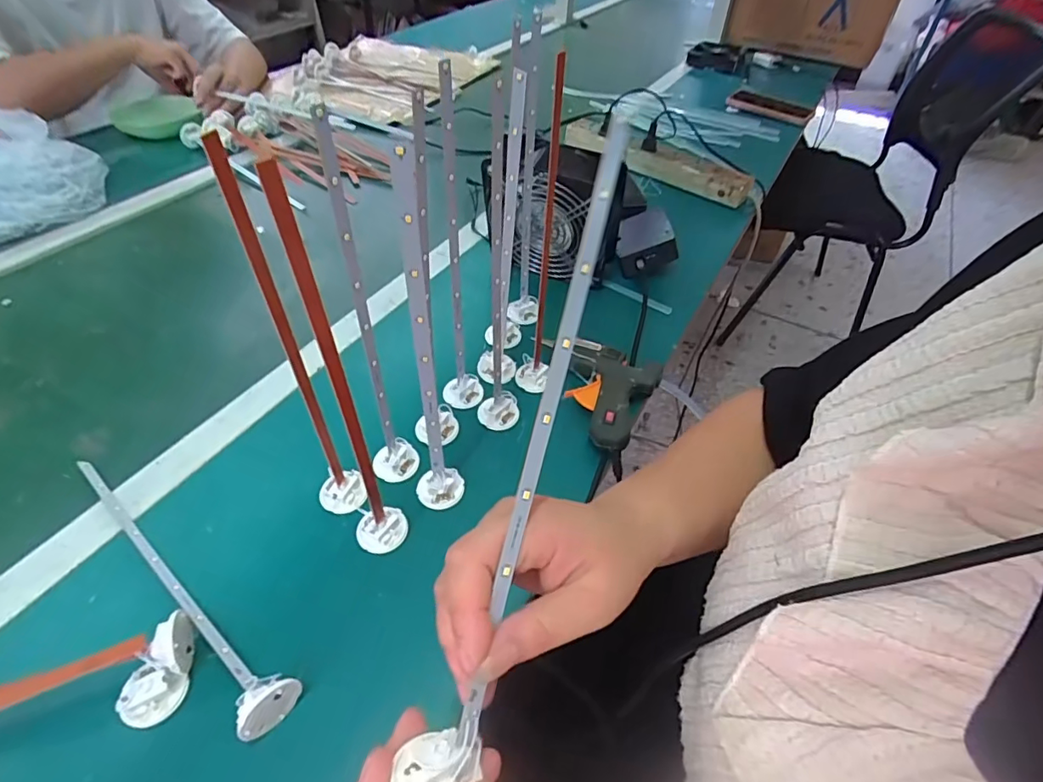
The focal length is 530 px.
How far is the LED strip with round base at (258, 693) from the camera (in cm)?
37.7
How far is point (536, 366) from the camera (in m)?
0.423
